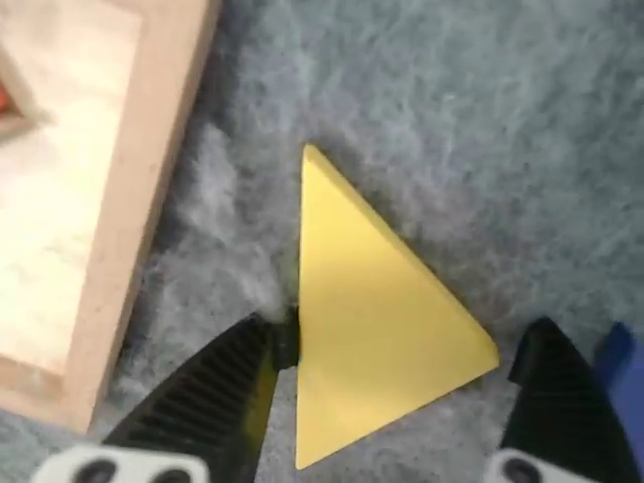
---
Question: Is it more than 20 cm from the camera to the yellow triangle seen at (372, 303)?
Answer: Nope.

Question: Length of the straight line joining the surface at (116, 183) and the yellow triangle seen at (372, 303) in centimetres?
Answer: 6.2

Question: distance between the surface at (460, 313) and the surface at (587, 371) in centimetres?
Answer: 2.8

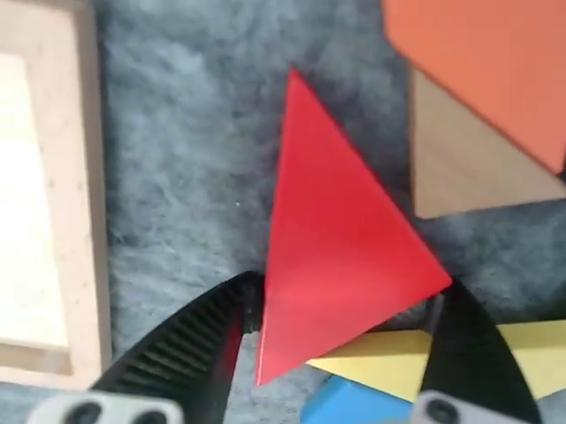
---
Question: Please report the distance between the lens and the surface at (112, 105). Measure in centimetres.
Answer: 8.6

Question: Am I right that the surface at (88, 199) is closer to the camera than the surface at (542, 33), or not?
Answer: Nope.

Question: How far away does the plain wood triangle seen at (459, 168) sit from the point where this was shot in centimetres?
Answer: 8.4

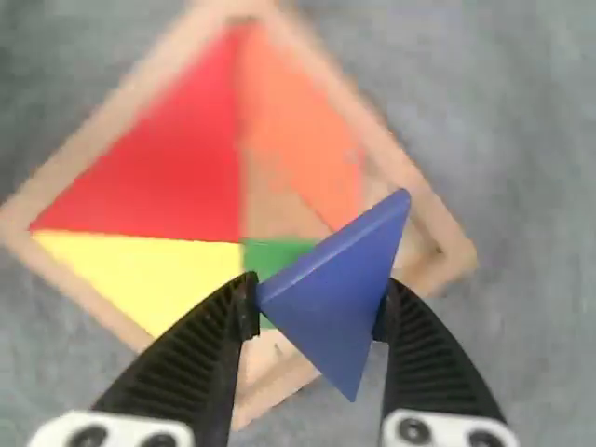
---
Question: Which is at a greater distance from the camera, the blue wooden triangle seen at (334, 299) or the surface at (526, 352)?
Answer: surface at (526, 352)

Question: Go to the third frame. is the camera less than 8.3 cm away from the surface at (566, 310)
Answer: Nope.

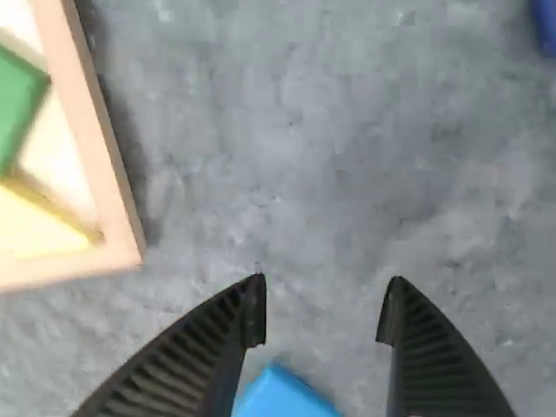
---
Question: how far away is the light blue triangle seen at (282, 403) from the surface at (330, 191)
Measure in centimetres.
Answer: 8.2

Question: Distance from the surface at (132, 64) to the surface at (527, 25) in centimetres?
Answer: 12.1

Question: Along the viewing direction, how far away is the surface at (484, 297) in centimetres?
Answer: 16.4

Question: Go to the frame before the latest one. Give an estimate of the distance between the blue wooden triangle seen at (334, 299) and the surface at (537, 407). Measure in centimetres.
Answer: 15.3

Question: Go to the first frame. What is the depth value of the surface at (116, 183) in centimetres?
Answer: 9.2

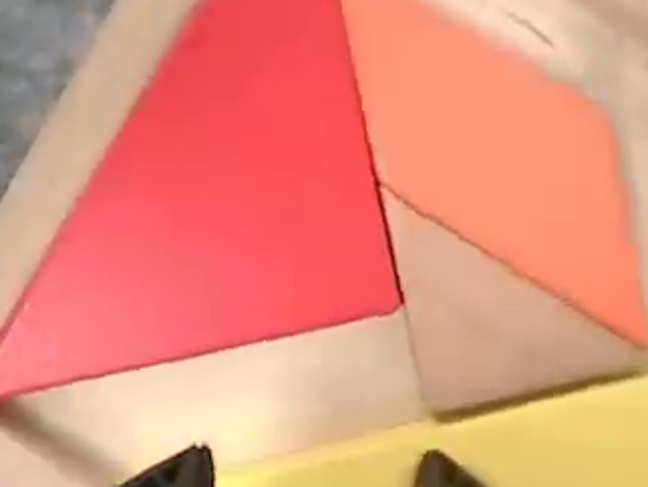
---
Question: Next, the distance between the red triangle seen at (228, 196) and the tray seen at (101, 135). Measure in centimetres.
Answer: 2.2

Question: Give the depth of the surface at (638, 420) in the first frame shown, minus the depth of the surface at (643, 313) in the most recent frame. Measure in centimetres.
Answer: -3.5

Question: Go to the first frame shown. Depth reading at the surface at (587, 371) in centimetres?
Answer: 9.3

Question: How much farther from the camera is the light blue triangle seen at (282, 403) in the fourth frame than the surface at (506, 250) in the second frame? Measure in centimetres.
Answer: 6.4

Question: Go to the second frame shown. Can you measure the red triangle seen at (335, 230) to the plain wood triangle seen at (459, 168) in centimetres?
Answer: 3.0

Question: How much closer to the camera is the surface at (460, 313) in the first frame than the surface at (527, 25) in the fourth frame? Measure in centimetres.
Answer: 2.8

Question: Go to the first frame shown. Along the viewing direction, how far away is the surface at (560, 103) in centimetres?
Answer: 8.9

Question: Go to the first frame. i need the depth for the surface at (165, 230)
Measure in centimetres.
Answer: 10.7

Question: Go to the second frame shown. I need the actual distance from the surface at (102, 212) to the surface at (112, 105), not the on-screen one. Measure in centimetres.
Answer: 2.7

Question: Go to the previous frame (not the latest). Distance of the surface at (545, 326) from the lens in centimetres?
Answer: 16.7

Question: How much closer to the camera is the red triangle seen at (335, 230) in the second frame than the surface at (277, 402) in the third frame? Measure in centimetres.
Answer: 8.2

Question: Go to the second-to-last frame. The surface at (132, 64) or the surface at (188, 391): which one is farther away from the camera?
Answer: surface at (132, 64)

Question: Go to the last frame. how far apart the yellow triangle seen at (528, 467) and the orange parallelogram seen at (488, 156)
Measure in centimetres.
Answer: 4.9

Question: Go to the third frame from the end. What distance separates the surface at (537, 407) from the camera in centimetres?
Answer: 20.6

